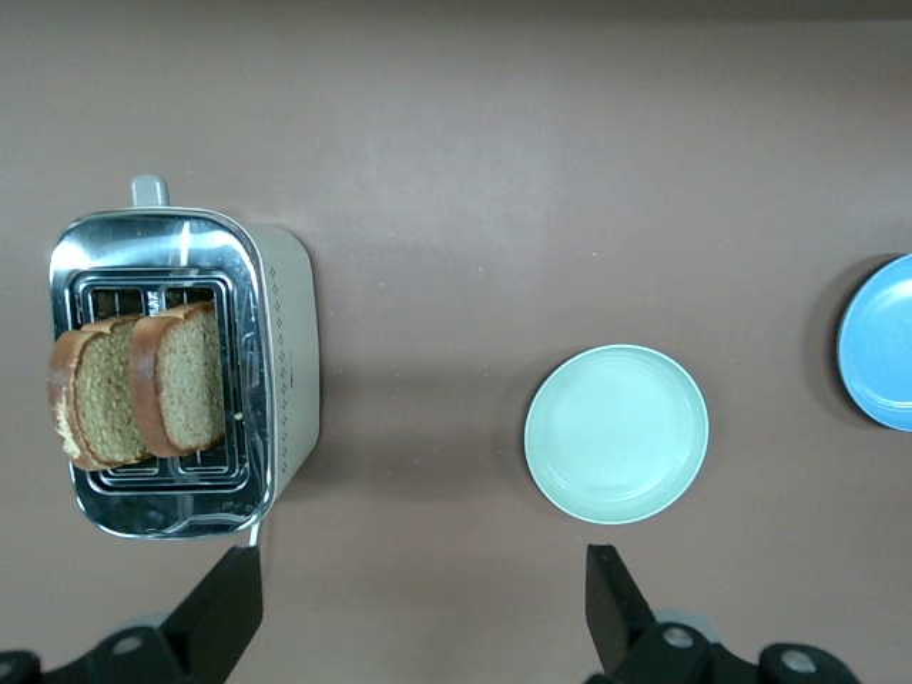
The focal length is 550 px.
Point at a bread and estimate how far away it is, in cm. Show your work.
Position in the image: (175, 352)
Opposite edges: (170, 310), (181, 454)
Span in pixels = sqrt((181 - 170)^2 + (454 - 310)^2) = 144 px
True span ≈ 10.0 cm
Depth = focal length * true span / span in pixels = 550 * 10.0 / 144 = 38.2 cm
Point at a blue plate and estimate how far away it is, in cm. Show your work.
Position in the image: (875, 334)
Opposite edges: (874, 275), (874, 418)
Span in pixels = 418 - 275 = 143 px
True span ≈ 15.4 cm
Depth = focal length * true span / span in pixels = 550 * 15.4 / 143 = 59.2 cm
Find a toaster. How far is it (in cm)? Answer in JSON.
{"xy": [147, 257], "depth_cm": 38.8}
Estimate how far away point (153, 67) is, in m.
0.541
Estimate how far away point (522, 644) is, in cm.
64.1
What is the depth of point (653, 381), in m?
0.594
